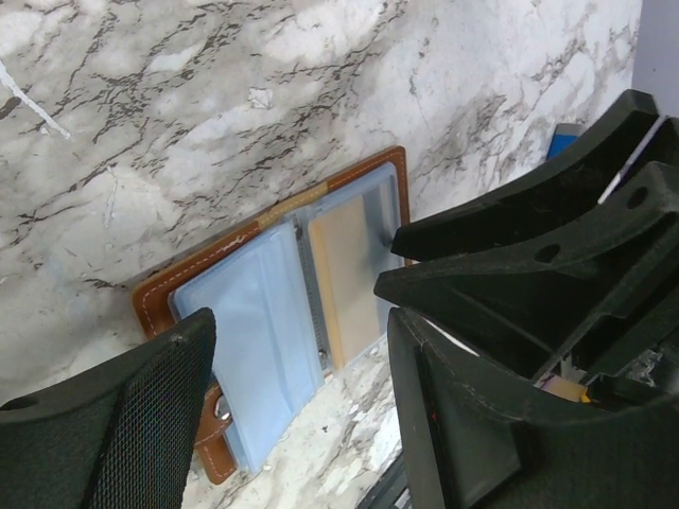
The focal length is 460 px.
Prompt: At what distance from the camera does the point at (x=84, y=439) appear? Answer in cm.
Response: It's roughly 6.6 cm from the lens.

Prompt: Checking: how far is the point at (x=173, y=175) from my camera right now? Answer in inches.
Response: Estimated at 6.3 in.

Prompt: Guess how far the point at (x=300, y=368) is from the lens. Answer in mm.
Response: The camera is 216 mm from the point at (x=300, y=368).

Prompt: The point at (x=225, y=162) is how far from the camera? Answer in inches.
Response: It's roughly 6.9 in from the lens.

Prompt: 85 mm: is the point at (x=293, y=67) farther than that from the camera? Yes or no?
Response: yes

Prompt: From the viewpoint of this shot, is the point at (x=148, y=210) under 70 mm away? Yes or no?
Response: no

